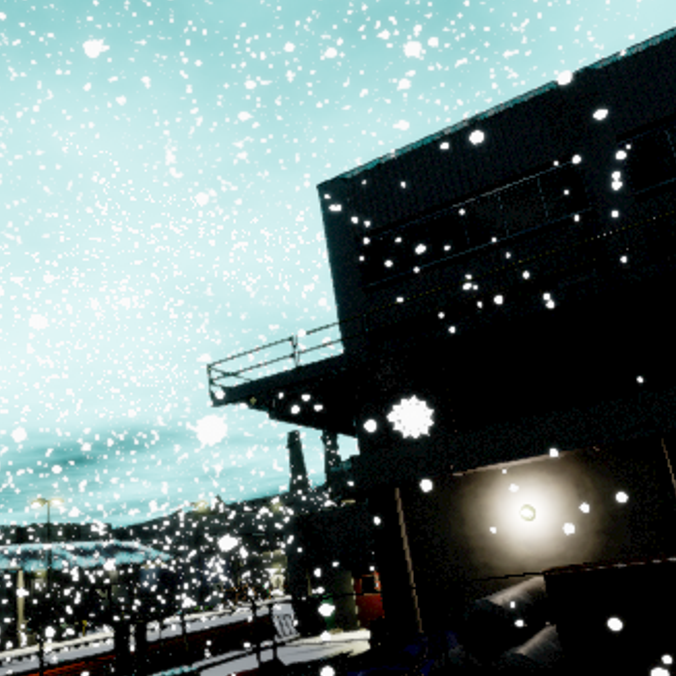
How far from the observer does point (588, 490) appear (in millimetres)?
16922

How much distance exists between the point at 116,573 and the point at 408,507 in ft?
200

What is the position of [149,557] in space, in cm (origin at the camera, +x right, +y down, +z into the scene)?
(-2003, 2329, 6807)

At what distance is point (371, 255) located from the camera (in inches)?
851

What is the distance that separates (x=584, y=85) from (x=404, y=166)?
18.3ft

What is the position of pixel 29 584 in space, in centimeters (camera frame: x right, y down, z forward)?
(-2924, 2337, 6029)

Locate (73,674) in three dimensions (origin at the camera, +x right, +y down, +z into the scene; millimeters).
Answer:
(-7499, 9536, 17928)

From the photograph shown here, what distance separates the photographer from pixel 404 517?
62.2 ft

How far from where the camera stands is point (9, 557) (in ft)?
187

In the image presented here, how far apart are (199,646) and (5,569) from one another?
30585 millimetres

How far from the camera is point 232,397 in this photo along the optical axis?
18.7 meters

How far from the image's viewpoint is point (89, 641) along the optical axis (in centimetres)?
4144

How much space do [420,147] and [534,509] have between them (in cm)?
1160

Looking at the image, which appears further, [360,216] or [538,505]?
[360,216]

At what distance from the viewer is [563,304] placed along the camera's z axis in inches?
594

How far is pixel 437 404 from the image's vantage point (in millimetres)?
17790

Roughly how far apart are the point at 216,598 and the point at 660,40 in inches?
2711

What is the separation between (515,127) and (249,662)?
1905 centimetres

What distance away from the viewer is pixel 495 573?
1747cm
